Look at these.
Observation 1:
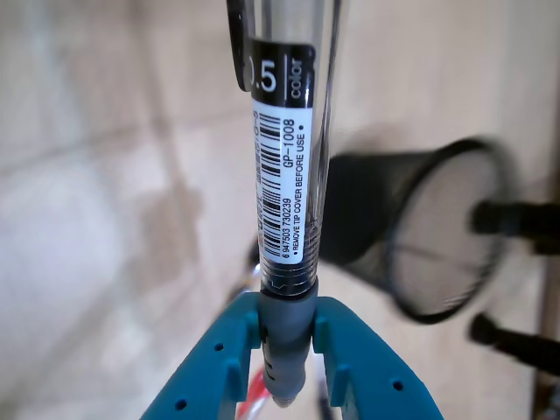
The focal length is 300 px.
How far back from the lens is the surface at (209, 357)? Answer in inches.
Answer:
~3.9 in.
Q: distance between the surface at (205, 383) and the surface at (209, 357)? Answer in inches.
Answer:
~0.4 in.
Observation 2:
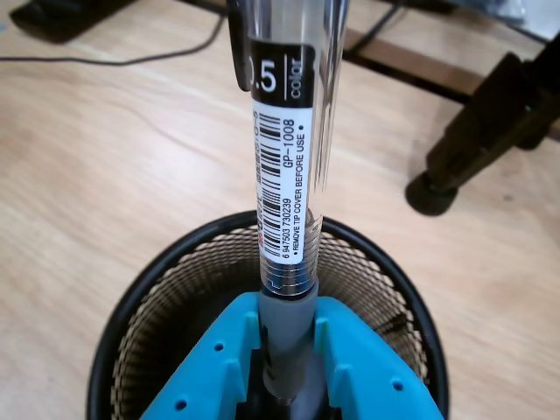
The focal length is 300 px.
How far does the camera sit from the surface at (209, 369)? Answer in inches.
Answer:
~3.7 in.
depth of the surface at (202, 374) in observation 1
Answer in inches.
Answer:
~3.6 in.
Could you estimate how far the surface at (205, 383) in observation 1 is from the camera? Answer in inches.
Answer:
~3.5 in.
